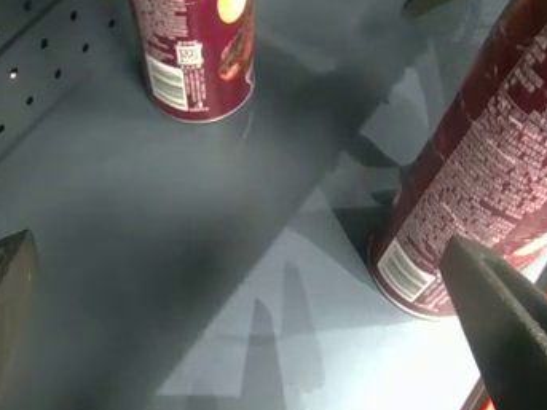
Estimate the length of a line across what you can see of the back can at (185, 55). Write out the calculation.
Actual size ~ 5.9 cm
Endpoints: (144, 55), (252, 55)
Size in the image = 252 - 144 = 108 px
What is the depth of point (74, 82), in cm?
32.4
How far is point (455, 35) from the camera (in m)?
0.33
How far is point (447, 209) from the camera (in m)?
0.18
